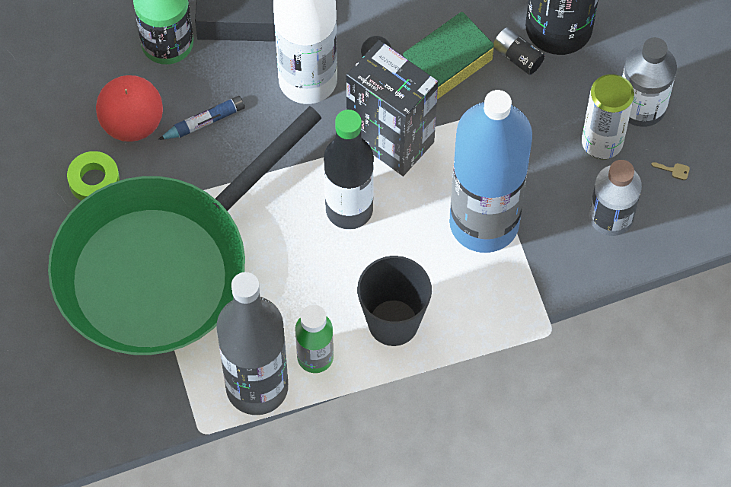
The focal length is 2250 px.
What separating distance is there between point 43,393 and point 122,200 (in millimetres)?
264

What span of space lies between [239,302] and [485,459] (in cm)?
97.4

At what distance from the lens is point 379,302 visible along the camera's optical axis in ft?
9.037

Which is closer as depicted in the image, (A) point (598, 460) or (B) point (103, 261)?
(B) point (103, 261)

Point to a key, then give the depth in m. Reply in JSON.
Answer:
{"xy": [675, 170], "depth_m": 2.838}

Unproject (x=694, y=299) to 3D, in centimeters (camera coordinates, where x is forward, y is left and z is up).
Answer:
(345.3, -50.5, -8.6)

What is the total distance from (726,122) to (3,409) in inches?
38.56

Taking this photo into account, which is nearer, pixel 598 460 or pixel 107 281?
pixel 107 281

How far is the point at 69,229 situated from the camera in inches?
108.96

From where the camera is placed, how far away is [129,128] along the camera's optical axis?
9.196ft

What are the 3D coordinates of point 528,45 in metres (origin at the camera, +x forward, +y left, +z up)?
(2.883, -0.209, 0.254)

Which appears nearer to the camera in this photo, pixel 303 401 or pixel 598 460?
pixel 303 401

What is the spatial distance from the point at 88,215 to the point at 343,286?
0.328 meters

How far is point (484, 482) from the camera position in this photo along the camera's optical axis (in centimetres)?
332.7

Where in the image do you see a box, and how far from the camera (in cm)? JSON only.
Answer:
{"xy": [393, 106], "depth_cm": 269.7}

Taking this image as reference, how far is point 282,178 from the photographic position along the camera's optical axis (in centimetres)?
283.6

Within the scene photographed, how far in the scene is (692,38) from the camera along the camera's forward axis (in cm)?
292.4

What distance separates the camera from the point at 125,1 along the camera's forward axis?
9.667 ft

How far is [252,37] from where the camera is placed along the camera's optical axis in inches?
114.66
